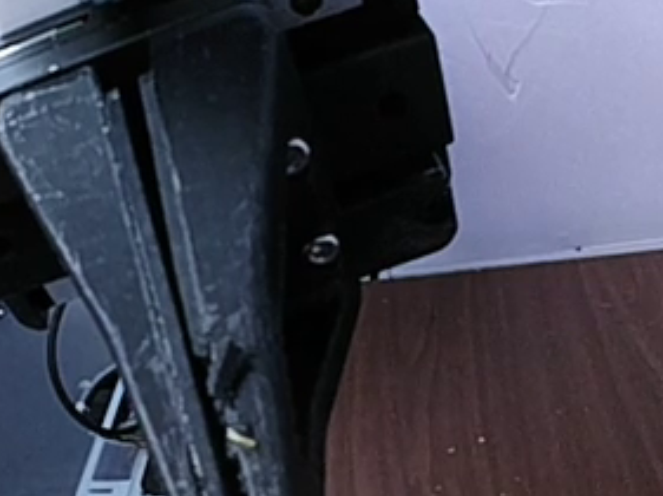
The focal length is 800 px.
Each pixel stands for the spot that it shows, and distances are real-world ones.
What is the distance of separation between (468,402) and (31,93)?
1.596ft

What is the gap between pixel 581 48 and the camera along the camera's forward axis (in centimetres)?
66.2

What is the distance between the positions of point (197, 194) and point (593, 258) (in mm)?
631

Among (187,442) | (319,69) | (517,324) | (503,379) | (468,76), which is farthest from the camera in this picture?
(468,76)

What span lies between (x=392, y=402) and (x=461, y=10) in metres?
0.33

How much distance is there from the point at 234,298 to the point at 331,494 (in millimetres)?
438

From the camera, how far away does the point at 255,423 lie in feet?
0.30

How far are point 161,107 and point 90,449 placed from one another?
502 mm

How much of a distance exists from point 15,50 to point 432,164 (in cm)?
8.4

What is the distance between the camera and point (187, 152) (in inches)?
4.26

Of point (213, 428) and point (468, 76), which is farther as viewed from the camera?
point (468, 76)

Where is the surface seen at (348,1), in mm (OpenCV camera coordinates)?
(3, -45, 141)

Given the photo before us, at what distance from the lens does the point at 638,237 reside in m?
0.76

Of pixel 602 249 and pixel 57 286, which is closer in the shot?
pixel 57 286

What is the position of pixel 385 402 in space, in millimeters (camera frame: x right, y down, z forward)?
(40, 112, 574)

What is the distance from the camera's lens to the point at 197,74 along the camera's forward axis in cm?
11.4

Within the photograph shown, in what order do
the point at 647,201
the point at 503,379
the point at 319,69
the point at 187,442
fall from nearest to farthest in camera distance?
the point at 187,442, the point at 319,69, the point at 503,379, the point at 647,201

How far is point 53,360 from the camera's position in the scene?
0.62 meters

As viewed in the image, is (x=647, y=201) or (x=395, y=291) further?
(x=647, y=201)

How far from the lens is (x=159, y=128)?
111 millimetres

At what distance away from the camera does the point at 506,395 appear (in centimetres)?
56.3

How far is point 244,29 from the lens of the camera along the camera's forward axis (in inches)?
4.60

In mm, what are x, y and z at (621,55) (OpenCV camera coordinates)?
(257, -166, 662)
